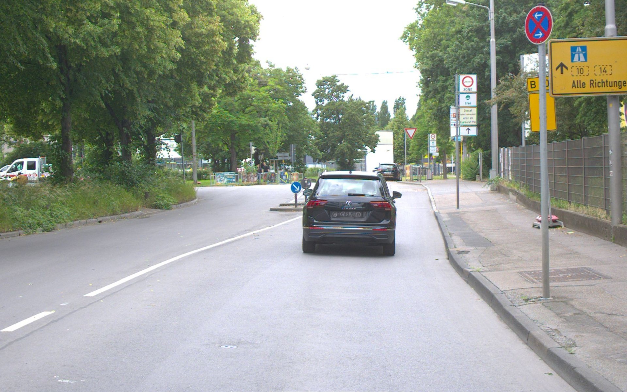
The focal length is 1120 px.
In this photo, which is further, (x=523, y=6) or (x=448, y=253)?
(x=523, y=6)

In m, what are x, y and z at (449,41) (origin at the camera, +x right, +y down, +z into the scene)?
(9.80, -10.56, 79.13)

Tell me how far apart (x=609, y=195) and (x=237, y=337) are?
13.7 metres

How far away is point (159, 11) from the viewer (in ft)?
113

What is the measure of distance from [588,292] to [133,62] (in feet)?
101

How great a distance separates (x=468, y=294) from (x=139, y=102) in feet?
103

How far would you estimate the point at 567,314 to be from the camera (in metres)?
11.3

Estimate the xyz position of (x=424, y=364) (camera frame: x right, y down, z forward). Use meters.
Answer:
(0.92, 1.40, 9.15)

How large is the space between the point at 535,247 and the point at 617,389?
13310 millimetres

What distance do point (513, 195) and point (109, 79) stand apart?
655 inches

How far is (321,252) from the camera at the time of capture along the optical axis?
21257mm

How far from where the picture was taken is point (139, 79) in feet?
126

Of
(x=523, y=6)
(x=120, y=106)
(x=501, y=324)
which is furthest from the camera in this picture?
(x=523, y=6)

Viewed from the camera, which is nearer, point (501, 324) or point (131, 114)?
point (501, 324)

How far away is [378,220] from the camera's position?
67.4 feet

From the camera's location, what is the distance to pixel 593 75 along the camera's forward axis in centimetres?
1953

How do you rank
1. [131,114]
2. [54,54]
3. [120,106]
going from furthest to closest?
[131,114] > [120,106] > [54,54]

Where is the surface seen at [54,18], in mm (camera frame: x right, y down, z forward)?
(-7373, -4949, 32036)

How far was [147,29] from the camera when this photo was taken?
3680cm

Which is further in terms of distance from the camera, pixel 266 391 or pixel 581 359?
pixel 581 359

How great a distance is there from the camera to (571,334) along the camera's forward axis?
10145 mm

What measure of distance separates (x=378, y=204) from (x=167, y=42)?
16189mm

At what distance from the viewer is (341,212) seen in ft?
67.8
